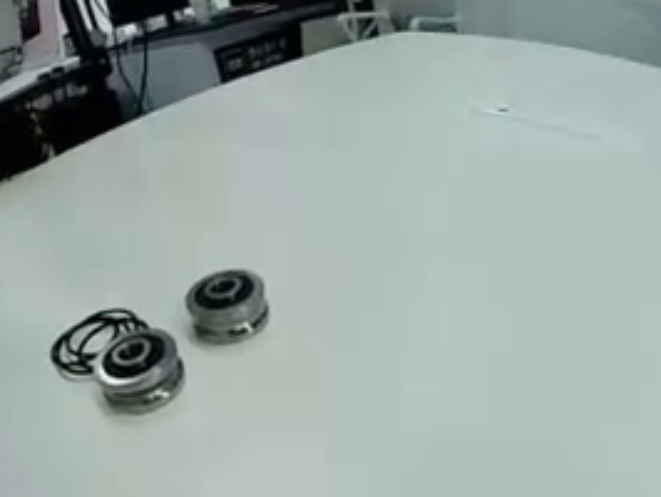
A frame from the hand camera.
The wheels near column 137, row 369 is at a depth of 9 in.
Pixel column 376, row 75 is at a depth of 30 in.
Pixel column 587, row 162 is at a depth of 17 in.
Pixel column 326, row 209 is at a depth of 15 in.
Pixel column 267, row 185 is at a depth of 17 in.
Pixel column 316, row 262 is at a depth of 12 in.
